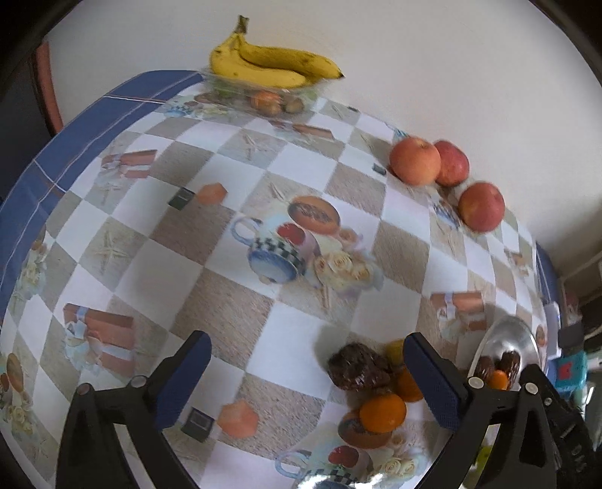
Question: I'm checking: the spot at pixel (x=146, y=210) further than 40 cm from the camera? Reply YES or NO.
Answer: NO.

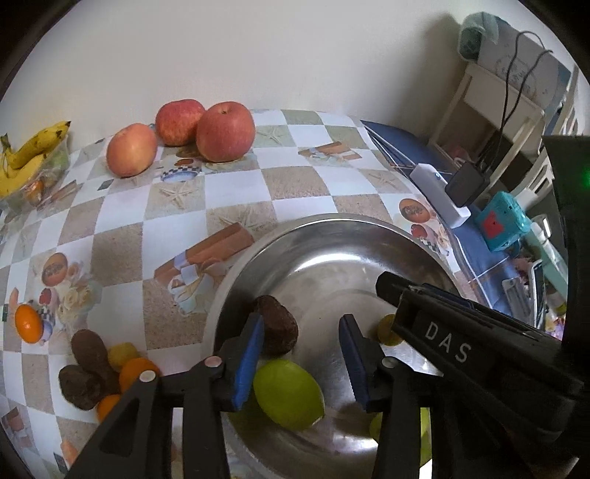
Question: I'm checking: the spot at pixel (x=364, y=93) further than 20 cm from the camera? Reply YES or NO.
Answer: YES.

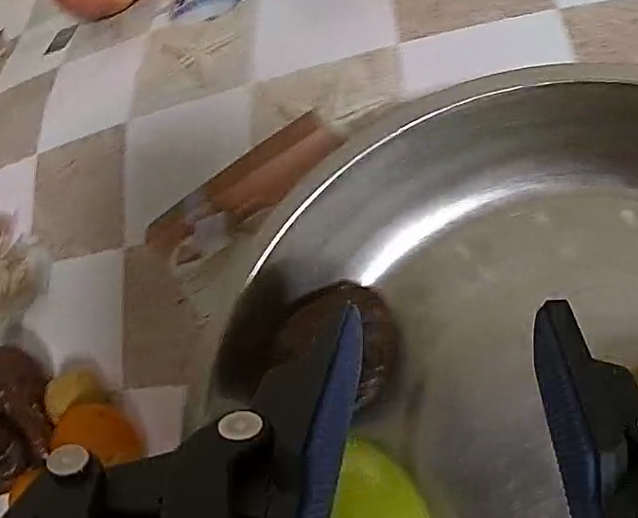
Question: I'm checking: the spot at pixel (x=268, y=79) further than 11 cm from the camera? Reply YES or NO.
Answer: YES.

